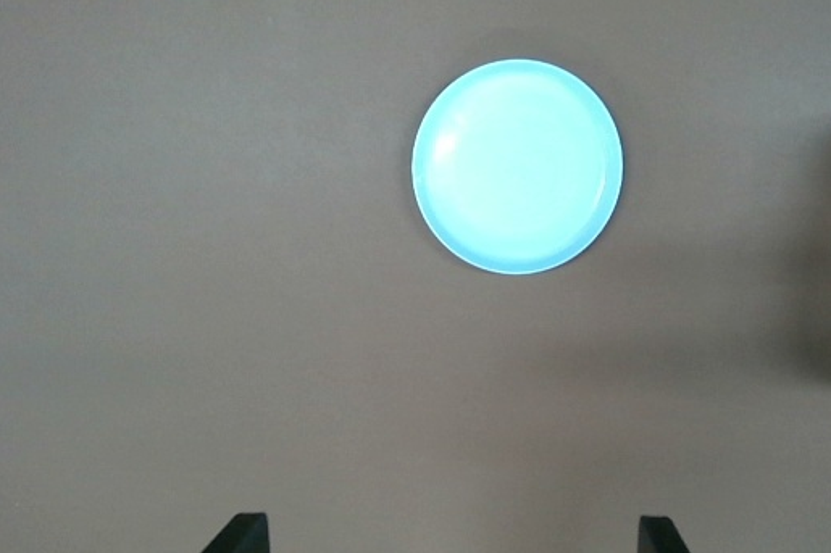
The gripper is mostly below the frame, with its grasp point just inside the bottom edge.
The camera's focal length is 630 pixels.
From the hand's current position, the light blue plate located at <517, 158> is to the right.
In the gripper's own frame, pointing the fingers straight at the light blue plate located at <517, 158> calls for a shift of 3.2 cm right and 16.7 cm up.
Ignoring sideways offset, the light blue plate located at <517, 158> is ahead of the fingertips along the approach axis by 41.2 cm.
